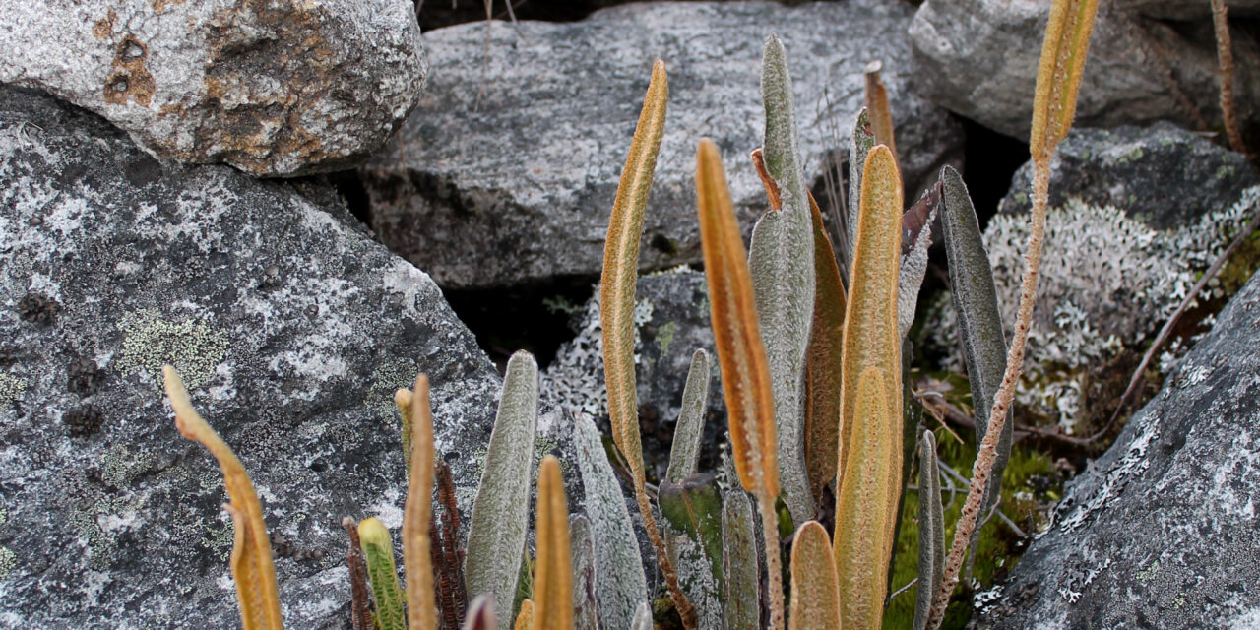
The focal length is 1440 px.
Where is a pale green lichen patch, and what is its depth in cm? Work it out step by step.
Position in the image: (170, 346)
Endpoints: (122, 341), (225, 354)
Span in the image = sqrt((225 - 122)**2 + (354 - 341)**2) = 104 px
Real span ~ 3.7 cm
Distance from the camera = focal length * real span / span in the image = 1440 * 3.7 / 104 = 51.2 cm
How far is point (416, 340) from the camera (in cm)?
54.2
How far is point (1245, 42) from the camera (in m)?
0.734
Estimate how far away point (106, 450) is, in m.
0.494
